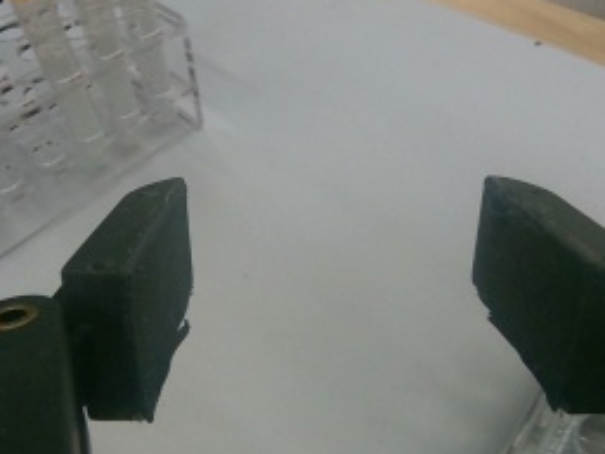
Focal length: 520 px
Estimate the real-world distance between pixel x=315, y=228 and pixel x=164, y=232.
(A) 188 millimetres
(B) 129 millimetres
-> A
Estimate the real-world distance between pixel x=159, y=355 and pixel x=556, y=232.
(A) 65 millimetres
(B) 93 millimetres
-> A
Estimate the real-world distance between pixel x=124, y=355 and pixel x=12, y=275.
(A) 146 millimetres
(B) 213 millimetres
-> B
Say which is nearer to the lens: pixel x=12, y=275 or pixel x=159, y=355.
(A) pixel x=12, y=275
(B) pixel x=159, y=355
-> B
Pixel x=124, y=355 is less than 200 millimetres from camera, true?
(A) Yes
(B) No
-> A
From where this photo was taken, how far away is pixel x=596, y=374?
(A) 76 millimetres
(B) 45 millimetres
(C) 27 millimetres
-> A
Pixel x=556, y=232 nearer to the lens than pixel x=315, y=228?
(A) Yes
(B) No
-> A
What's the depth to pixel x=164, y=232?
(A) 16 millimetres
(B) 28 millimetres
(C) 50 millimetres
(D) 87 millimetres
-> D
